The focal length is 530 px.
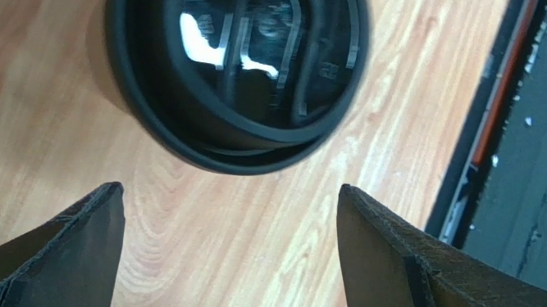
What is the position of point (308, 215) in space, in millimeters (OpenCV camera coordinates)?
(19, 34, 295)

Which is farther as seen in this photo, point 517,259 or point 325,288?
point 517,259

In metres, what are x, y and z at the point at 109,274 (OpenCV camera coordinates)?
(-0.040, 0.029, 0.128)

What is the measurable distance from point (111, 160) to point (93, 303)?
0.414ft

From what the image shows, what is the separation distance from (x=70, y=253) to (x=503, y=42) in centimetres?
35.3

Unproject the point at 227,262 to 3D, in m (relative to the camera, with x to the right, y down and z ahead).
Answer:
(-0.024, 0.055, 0.270)

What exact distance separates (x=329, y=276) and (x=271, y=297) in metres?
0.039

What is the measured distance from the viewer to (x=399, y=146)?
1.074 feet

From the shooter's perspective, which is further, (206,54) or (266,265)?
(266,265)

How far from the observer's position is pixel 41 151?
216mm

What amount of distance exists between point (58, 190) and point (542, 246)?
1.134 ft

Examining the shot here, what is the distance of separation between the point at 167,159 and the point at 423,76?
173mm

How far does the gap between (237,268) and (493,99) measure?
0.221 m

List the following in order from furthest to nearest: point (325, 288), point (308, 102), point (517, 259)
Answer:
point (517, 259) > point (325, 288) > point (308, 102)

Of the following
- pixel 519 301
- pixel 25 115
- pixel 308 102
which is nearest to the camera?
pixel 519 301

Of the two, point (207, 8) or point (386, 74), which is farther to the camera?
point (386, 74)

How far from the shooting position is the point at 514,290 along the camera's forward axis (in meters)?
0.082

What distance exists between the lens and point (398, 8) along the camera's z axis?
0.317 m

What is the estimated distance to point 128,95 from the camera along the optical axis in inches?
5.65

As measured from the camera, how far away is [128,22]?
13.9 cm

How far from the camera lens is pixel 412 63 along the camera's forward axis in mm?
327

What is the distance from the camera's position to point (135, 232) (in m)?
0.242

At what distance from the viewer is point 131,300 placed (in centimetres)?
24.4
